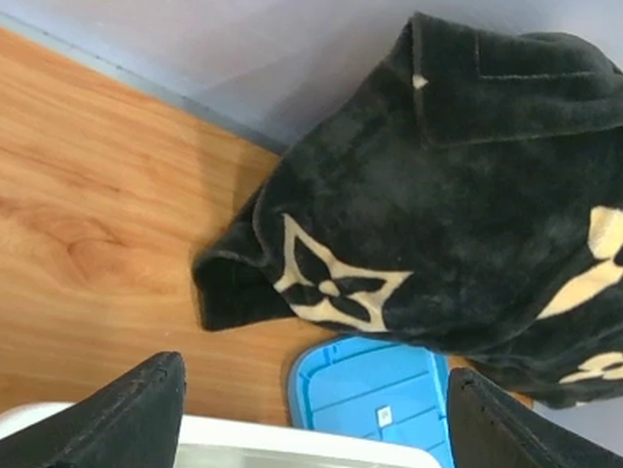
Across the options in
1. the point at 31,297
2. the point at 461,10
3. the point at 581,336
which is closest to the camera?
the point at 31,297

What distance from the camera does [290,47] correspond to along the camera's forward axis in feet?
1.773

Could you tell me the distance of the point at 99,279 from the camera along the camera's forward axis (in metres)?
0.487

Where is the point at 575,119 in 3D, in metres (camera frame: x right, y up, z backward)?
(0.172, 0.074, -0.417)

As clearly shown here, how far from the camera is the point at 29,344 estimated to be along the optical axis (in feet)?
1.438

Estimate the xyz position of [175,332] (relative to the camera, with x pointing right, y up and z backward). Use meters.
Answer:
(-0.113, -0.082, -0.520)

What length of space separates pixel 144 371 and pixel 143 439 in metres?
0.018

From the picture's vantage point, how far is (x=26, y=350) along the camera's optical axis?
1.429ft

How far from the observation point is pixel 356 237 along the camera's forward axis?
52.6 centimetres

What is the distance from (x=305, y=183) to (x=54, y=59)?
0.220 metres

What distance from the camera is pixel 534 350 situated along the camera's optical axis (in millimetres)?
584

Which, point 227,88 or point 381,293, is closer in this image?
point 381,293

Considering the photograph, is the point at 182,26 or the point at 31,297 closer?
the point at 31,297

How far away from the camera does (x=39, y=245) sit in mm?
462

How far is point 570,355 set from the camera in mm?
606

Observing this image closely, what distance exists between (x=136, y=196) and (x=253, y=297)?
0.132 metres

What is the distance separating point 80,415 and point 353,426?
550 mm

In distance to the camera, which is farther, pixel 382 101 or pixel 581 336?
pixel 581 336

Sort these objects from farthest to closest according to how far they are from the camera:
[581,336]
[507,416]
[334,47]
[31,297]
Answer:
[581,336] → [334,47] → [31,297] → [507,416]

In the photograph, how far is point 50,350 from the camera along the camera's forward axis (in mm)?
447

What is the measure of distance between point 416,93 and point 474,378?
0.324 m

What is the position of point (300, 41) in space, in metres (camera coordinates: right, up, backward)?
(-0.009, 0.156, -0.533)
